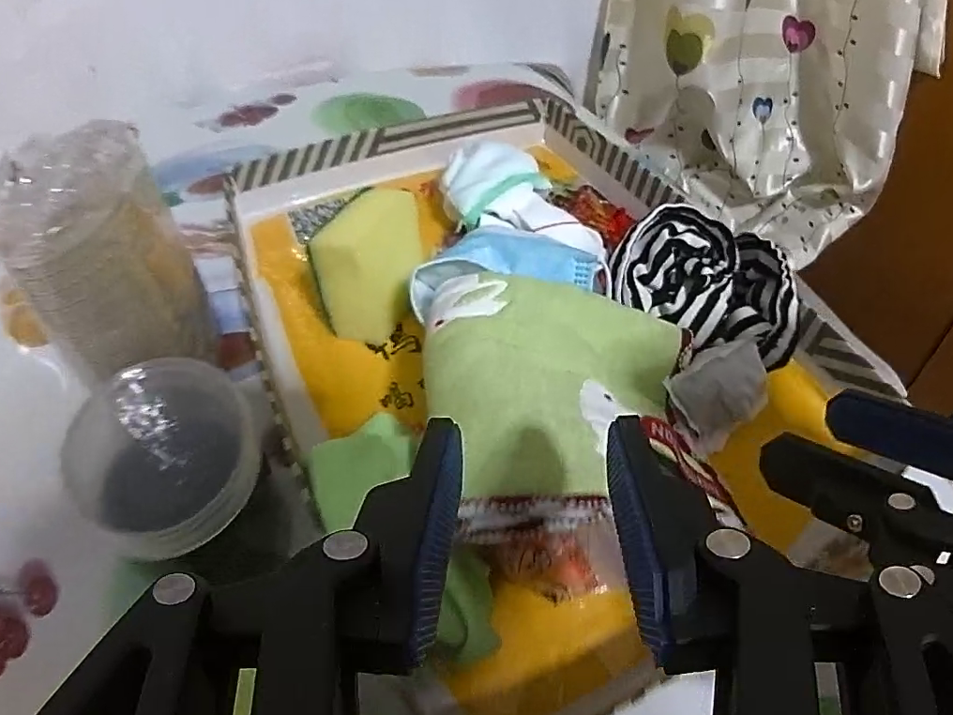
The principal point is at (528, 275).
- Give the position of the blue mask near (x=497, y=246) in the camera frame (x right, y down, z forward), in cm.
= (-1.5, -1.8, 26.6)
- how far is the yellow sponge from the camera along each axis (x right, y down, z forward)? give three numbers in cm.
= (-6.8, -1.2, 22.9)
